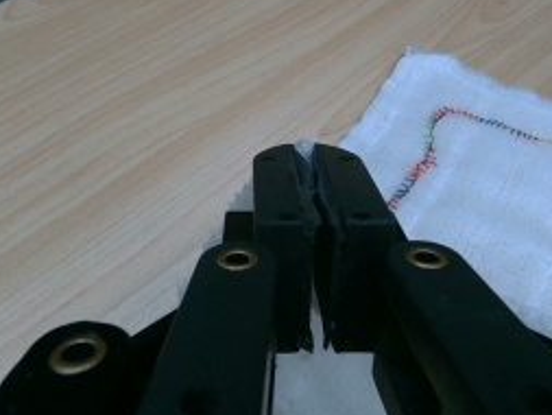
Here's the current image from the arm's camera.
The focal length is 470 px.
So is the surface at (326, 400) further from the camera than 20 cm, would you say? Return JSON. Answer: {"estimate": false}
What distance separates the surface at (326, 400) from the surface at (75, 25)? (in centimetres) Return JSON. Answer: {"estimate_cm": 21.5}
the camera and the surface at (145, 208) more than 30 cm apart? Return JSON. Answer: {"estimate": false}
